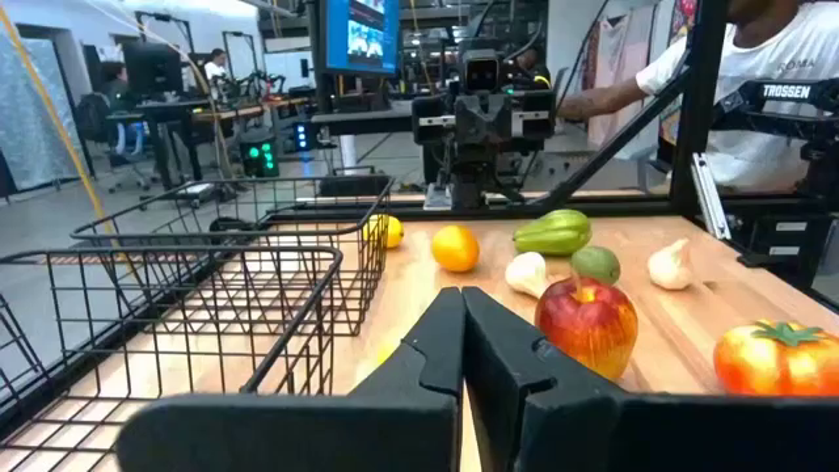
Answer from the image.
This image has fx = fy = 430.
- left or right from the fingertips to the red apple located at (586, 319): right
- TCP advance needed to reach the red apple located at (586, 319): 17.2 centimetres
